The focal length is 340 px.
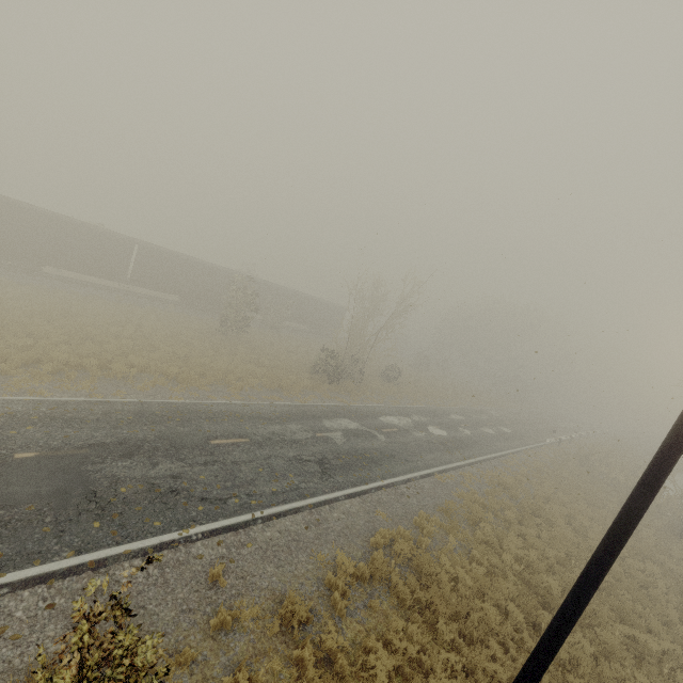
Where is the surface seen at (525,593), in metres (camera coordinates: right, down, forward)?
(5.50, 7.54, 10.20)

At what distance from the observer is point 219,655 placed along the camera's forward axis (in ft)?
19.8

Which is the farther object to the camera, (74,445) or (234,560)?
(74,445)

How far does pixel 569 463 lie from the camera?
2577 centimetres

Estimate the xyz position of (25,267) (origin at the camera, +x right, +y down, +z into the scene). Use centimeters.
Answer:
(-2321, -544, 2505)

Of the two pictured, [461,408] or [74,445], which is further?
[461,408]

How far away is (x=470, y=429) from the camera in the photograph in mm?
26391

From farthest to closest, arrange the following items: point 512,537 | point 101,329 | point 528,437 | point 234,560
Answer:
point 528,437 → point 101,329 → point 512,537 → point 234,560

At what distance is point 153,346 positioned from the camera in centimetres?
2011

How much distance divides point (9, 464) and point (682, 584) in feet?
78.7

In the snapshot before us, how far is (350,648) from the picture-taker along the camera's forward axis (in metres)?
6.98

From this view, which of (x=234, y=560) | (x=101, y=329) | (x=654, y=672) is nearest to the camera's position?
(x=234, y=560)

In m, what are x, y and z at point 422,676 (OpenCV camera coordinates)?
(1.63, 6.75, 6.89)

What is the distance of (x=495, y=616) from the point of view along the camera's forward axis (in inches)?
330

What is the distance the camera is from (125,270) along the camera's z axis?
28.9 meters

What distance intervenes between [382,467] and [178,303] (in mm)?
28753

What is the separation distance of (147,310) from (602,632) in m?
32.5

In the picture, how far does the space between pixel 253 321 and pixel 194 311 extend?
7.25 metres

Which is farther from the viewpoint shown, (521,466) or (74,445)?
(521,466)

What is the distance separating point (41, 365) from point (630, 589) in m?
23.4

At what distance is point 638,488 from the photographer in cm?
524

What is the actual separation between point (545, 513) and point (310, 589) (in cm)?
1296
